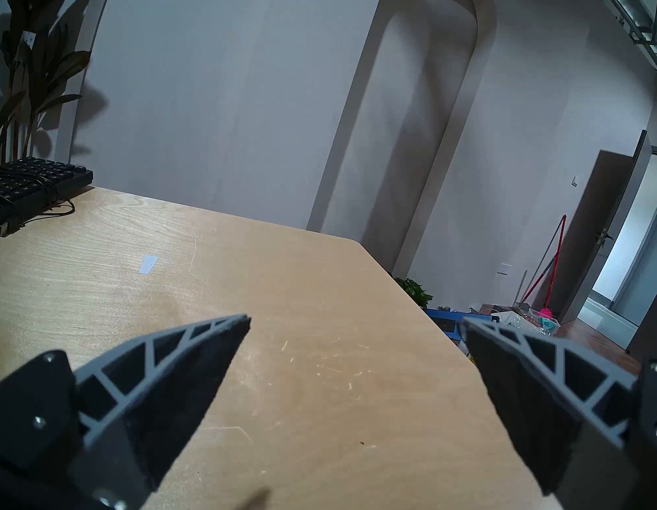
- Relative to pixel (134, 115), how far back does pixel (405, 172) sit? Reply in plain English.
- My estimate is 0.6 m.
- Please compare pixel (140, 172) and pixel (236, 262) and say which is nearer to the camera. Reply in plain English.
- Pixel (236, 262) is nearer the lens.
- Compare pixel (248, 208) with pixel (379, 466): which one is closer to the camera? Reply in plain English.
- Pixel (379, 466) is closest.
